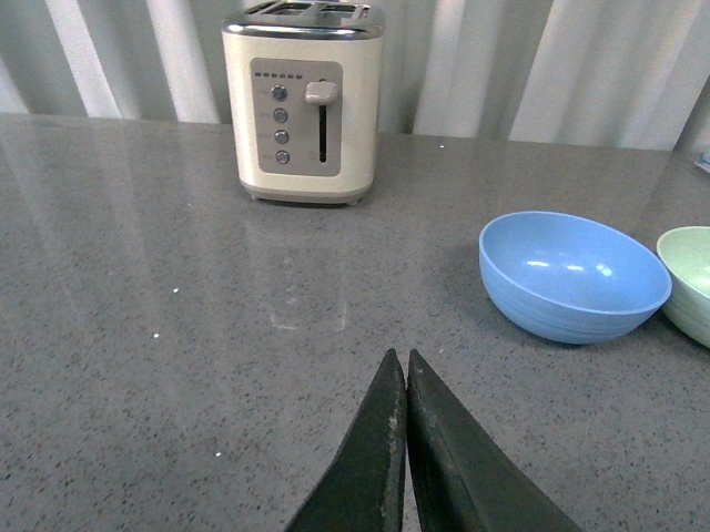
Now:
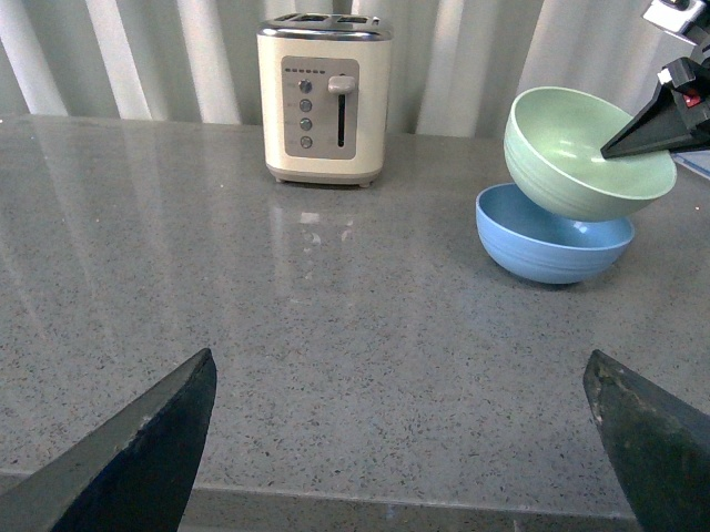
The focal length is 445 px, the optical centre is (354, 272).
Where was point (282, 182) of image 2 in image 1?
[258, 199]
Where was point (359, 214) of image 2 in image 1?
[344, 241]
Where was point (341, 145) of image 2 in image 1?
[323, 161]
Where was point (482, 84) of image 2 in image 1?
[486, 79]
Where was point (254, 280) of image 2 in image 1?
[214, 338]
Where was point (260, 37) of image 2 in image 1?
[225, 34]
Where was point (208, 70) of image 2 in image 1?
[180, 63]
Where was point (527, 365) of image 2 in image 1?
[540, 464]
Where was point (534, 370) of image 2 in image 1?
[549, 474]
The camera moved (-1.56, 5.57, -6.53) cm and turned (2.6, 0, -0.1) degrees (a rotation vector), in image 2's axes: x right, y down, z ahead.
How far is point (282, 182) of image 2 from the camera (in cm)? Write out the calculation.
Match in image 1: (258, 199)
Lens distortion: small
Without the rotation = (258, 199) rotated by (-2.6, 0, 0.1) degrees = (259, 219)
Parallax in y = 219 − 182 = 37 px
Pixels from centre = 219 − 272 = -53 px
Depth = (focal length × move down − pixels from centre × move ahead) / parallax = (445 × 5.57 − (-53) × (-6.53)) / 37 = (2478.65 − 346.09) / 37 = 2132.56 / 37 = 57.6 cm
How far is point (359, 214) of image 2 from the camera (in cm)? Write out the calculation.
Match in image 1: (344, 241)
Lens distortion: small
Without the rotation = (344, 241) rotated by (-2.6, 0, 0.1) degrees = (344, 261)
Parallax in y = 261 − 214 = 47 px
Pixels from centre = 261 − 272 = -11 px
Depth = (focal length × move down − pixels from centre × move ahead) / parallax = (445 × 5.57 − (-11) × (-6.53)) / 47 = (2478.65 − 71.83) / 47 = 2406.82 / 47 = 51.2 cm
